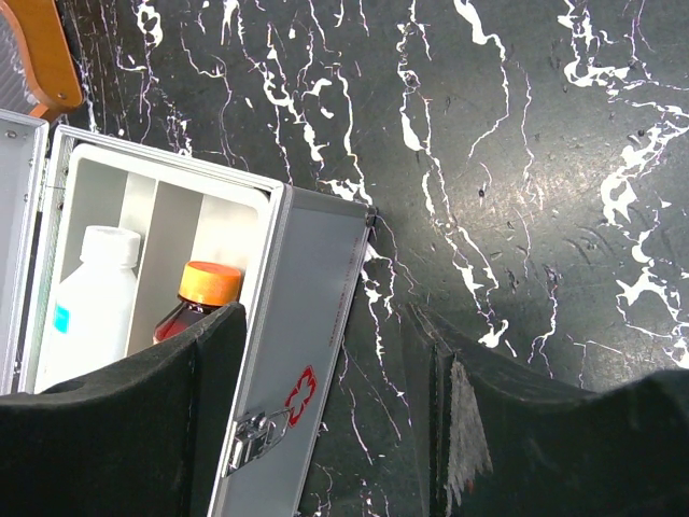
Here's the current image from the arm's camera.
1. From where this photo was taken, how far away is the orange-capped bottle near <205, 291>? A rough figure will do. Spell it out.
Twenty-one centimetres
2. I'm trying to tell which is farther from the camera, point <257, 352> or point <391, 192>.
Point <391, 192>
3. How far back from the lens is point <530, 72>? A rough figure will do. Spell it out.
Twenty-five centimetres
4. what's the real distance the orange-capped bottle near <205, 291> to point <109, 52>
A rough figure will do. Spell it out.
Thirty-one centimetres
